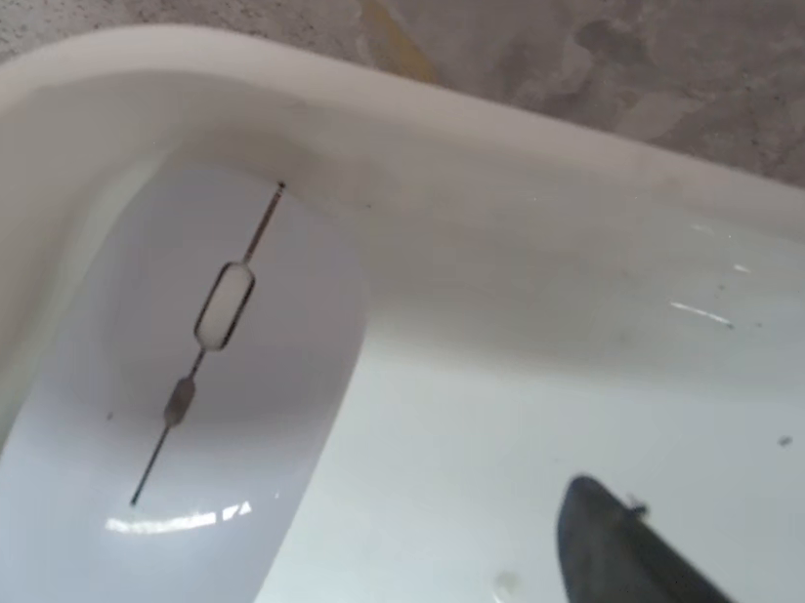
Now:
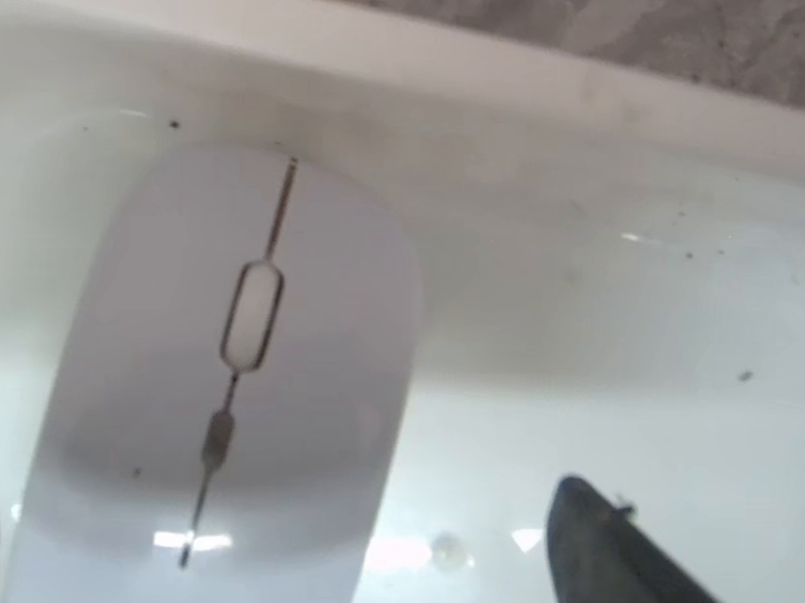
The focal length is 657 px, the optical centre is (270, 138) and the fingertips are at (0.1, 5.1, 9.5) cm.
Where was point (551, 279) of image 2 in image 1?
[601, 334]
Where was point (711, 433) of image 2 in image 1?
[756, 487]
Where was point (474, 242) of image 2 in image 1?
[534, 298]
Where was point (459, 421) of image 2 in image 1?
[517, 460]
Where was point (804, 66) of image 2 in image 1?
out of view
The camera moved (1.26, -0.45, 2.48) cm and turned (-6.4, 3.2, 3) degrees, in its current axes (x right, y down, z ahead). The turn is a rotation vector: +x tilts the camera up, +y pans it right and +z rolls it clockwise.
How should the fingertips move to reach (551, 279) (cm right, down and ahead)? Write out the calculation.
In image 1: (601, 334)
Lens distortion: small, but non-square pixels can throw off triangulation
Depth by eye ≈ 12.6 cm
Right of the camera ≈ 5.4 cm
Down from the camera ≈ 2.5 cm
From the fingertips = (right, down, depth) - fingertips = (5.4, 2.5, 12.6) - (0.1, 5.1, 9.5) = (5.3, -2.6, 3.1) cm
Would closing now pinch that exact spot? no
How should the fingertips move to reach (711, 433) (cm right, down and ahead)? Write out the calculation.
In image 1: (756, 487)
Lens distortion: small, but non-square pixels can throw off triangulation
Depth by eye ≈ 12.6 cm
Right of the camera ≈ 8.5 cm
Down from the camera ≈ 5.3 cm
From the fingertips = (right, down, depth) - fingertips = (8.5, 5.3, 12.6) - (0.1, 5.1, 9.5) = (8.4, 0.2, 3.1) cm
Would closing now pinch that exact spot? no
